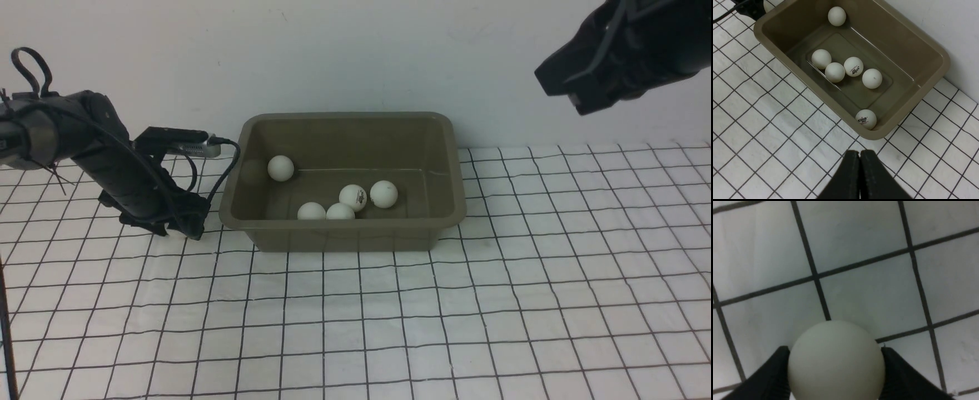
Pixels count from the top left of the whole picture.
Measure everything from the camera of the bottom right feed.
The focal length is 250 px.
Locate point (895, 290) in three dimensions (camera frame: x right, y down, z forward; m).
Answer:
(0.024, -0.005, 0.124)

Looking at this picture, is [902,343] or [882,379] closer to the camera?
[882,379]

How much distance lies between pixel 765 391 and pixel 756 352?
0.149ft

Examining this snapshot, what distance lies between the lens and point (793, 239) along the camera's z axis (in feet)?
0.378

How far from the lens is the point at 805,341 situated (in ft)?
0.333

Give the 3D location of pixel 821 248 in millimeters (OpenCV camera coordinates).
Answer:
(-12, -25, 117)

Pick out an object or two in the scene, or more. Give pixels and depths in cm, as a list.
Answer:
- seventh ball (835, 361): 9.6 cm

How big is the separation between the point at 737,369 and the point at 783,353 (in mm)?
31

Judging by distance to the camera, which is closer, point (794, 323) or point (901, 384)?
point (901, 384)

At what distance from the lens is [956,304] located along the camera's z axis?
0.424ft

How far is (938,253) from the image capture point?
0.125 meters

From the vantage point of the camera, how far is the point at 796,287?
0.117 metres

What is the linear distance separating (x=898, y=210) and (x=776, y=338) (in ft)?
0.276

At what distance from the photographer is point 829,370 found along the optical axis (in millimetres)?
95

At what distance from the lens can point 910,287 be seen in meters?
0.125

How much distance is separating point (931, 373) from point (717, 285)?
0.114 meters

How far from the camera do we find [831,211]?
0.382 ft

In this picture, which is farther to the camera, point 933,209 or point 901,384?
point 933,209
